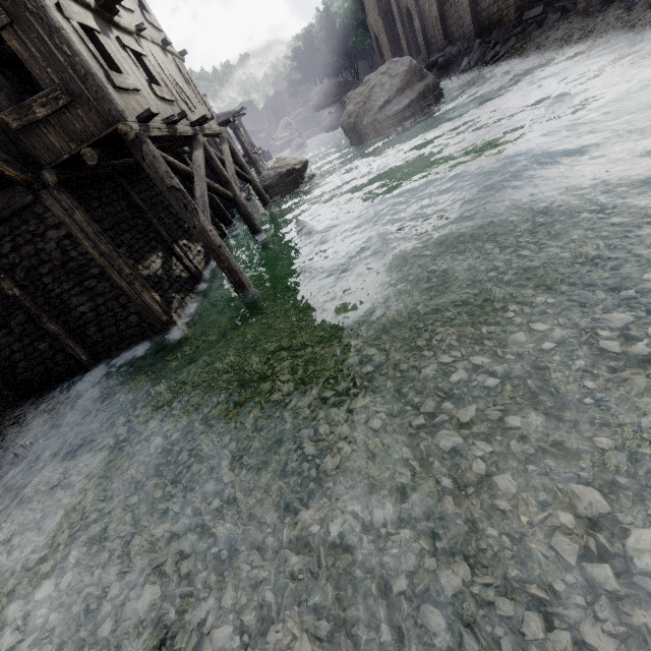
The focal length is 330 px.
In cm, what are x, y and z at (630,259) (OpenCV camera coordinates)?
(415, -89, 444)

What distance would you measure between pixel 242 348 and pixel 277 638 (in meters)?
5.12

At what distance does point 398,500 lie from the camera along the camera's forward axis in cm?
327

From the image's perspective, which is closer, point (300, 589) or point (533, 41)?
point (300, 589)

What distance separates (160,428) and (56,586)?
2325 mm

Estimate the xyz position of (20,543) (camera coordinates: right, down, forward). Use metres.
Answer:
(-4.62, 3.31, 4.93)

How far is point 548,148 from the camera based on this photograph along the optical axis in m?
8.44

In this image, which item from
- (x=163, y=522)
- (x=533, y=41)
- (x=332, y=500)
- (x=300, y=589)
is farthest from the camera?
(x=533, y=41)

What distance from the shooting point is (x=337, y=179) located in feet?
58.4

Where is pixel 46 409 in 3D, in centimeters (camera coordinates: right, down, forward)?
(-727, 219, 848)

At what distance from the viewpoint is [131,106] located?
719 centimetres

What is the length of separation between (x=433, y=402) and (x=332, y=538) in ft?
6.15

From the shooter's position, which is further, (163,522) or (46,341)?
(46,341)

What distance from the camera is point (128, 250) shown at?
8367mm

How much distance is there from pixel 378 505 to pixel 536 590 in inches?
54.4

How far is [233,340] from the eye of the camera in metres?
7.70

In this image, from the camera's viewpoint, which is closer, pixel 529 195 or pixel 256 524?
pixel 256 524

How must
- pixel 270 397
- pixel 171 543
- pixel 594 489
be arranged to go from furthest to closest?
pixel 270 397 → pixel 171 543 → pixel 594 489

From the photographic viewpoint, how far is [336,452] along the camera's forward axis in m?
4.02

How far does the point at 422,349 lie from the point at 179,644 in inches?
166

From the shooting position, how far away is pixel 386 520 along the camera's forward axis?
3.17 m

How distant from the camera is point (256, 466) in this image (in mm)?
4371

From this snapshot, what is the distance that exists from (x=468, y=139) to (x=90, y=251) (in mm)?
12989
